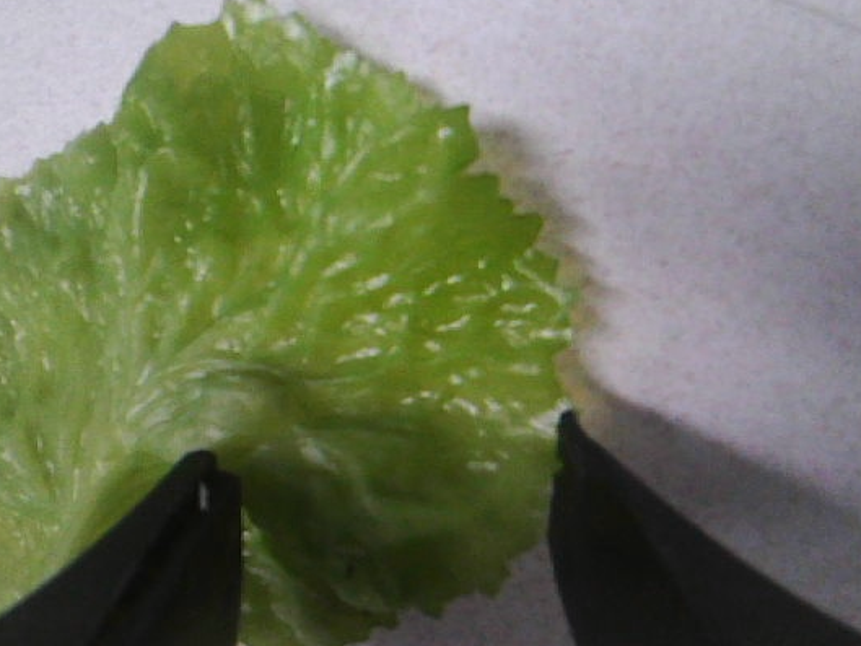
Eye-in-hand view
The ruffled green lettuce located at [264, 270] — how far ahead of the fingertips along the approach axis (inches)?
1.4 in
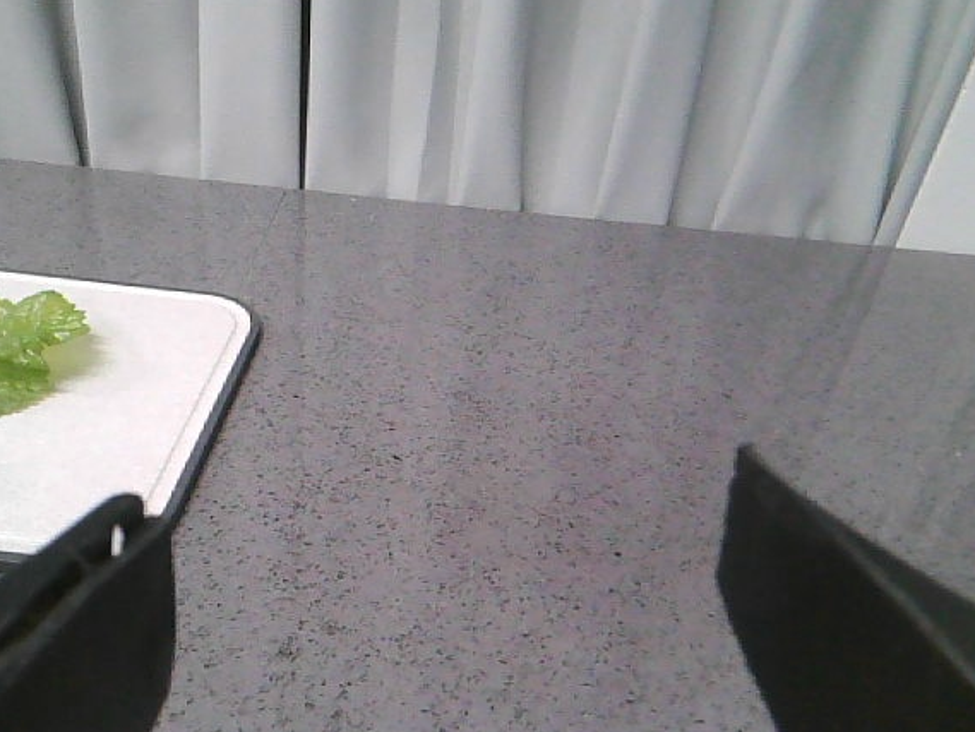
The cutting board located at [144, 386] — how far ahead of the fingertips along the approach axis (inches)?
13.5 in
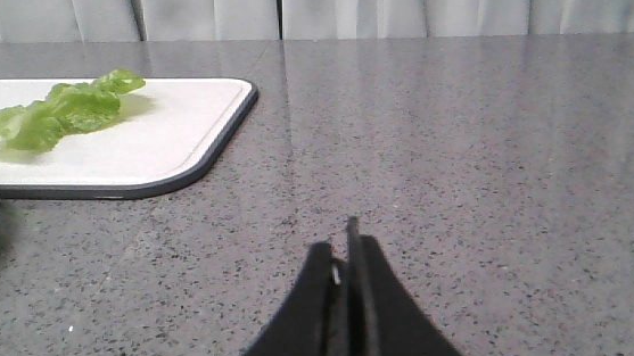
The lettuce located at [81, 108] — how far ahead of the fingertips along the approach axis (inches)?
13.4 in
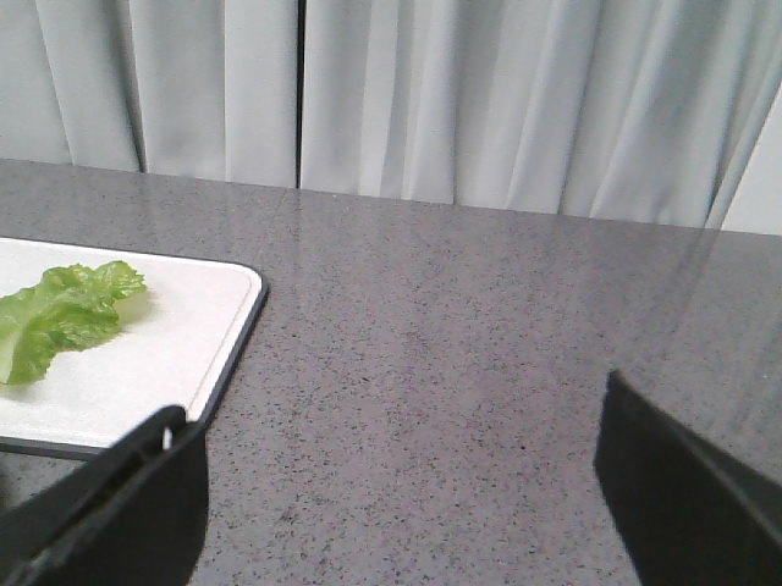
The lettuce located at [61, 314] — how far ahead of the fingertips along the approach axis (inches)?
12.9 in
